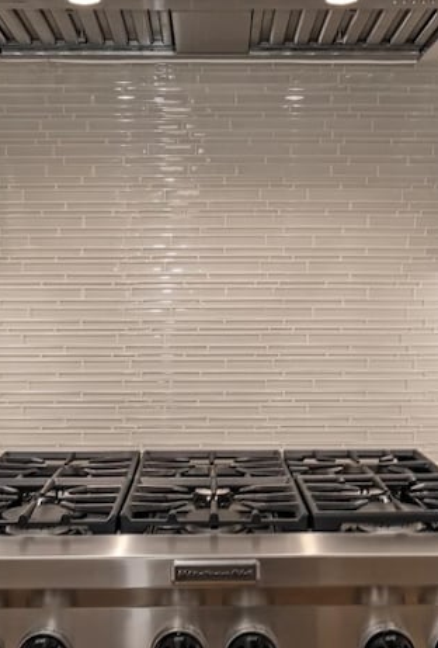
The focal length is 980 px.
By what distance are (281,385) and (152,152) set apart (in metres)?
0.57

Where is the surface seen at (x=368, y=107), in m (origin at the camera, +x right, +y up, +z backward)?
(0.32, 0.46, -2.12)

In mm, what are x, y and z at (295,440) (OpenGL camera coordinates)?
(166, -253, -2111)

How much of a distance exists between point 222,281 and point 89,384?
0.36 m

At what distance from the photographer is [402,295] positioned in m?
2.11

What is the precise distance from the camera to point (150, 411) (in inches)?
83.0

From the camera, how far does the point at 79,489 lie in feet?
5.51

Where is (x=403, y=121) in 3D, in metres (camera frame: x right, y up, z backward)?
(0.39, 0.43, -2.12)

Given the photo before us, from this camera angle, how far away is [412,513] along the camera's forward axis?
4.86 ft

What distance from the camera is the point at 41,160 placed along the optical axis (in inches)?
82.7

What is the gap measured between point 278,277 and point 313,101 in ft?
1.25

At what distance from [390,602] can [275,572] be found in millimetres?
171

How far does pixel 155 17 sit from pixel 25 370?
2.54ft

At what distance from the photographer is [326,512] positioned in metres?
1.48

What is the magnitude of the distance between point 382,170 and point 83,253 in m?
0.67

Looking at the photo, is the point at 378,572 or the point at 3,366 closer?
the point at 378,572

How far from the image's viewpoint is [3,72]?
6.86 feet

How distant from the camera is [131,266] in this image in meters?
2.11

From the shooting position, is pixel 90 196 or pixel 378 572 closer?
pixel 378 572

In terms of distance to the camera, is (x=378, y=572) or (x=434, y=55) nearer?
(x=378, y=572)

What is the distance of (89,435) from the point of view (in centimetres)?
210
